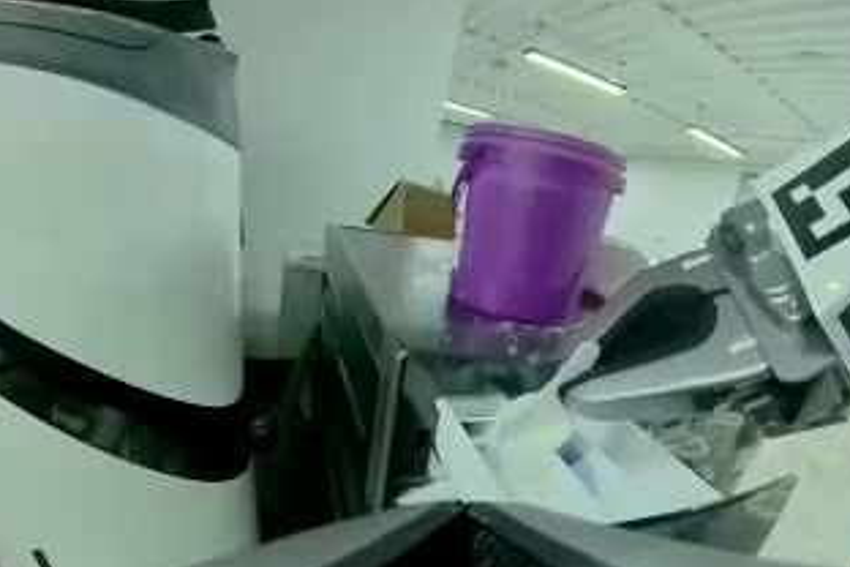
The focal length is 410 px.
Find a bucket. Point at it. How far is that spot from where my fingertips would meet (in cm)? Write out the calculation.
Where the fingertips would meet: at (485, 487), depth ≈ 11.0 cm
Bucket: at (535, 189), depth ≈ 34.0 cm
Ahead = object depth - fingertip depth = 34.0 - 11.0 = 23.0 cm
Right of the fingertips ≈ 5.8 cm
Down from the fingertips ≈ -14.7 cm
Total distance = sqrt(ahead^2 + right^2 + down^2) = sqrt(23.0^2 + 5.8^2 + (-14.7)^2) = 27.9 cm
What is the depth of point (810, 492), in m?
2.024
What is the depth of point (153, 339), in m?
0.325
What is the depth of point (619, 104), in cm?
467.6
